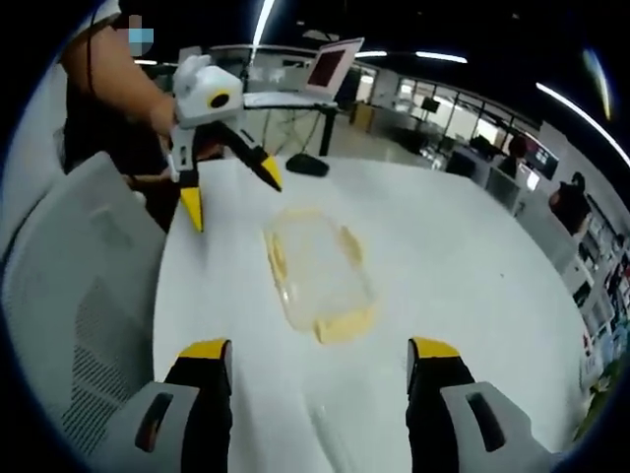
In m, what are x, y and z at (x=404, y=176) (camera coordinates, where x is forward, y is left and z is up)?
(0.581, -0.265, 0.202)

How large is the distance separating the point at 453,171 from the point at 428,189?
3817 millimetres

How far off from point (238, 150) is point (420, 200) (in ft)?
1.429

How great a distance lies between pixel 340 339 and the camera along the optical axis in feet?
0.650

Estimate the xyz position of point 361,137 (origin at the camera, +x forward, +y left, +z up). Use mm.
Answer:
(3888, -912, 2186)

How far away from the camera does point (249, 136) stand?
24.3cm

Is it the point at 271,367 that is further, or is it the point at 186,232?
the point at 186,232

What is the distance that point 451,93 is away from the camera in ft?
11.742

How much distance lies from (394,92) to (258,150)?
19.569 ft

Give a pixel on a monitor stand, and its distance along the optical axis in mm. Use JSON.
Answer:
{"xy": [305, 163], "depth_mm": 448}

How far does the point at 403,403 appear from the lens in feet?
0.489

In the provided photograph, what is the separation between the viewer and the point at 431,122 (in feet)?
13.449

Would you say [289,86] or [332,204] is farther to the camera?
[289,86]

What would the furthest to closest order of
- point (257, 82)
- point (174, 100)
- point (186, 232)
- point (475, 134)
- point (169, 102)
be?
1. point (257, 82)
2. point (475, 134)
3. point (186, 232)
4. point (169, 102)
5. point (174, 100)

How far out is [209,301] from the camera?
0.200 metres

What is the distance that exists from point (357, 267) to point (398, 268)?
2.53 inches

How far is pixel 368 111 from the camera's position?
3985 mm

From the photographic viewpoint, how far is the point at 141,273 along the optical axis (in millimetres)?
195
